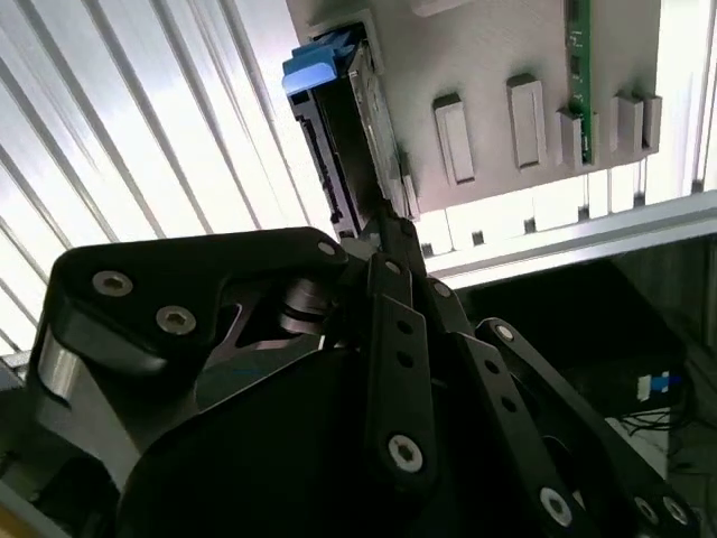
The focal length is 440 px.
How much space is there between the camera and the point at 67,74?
28.8 cm

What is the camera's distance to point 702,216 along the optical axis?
12.88 inches

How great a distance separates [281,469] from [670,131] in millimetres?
341

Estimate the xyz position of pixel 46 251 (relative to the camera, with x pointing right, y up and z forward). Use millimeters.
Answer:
(-256, 12, 361)

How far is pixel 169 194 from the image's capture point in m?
0.332

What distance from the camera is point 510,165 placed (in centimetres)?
30.3

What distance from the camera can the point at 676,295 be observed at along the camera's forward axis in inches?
50.53

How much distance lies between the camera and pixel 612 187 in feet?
1.041

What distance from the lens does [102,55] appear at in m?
0.281

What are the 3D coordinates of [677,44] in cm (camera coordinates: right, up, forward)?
(19.4, 13.4, 26.6)

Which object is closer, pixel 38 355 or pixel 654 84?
pixel 38 355

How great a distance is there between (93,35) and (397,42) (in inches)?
7.48

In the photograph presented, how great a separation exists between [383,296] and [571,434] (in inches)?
2.04

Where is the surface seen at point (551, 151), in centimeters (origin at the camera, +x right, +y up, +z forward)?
(13.0, 7.7, 29.6)

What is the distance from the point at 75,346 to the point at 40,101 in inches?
12.15

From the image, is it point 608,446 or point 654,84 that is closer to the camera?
point 608,446

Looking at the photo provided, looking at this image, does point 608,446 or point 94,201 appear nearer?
point 608,446

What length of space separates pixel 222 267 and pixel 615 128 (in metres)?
0.289

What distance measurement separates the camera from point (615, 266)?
124.6cm

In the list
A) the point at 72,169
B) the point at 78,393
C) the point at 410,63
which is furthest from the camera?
the point at 72,169

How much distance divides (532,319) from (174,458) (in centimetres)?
125.2

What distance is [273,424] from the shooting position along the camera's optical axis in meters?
0.068

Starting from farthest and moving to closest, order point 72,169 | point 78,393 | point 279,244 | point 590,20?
point 72,169
point 590,20
point 279,244
point 78,393
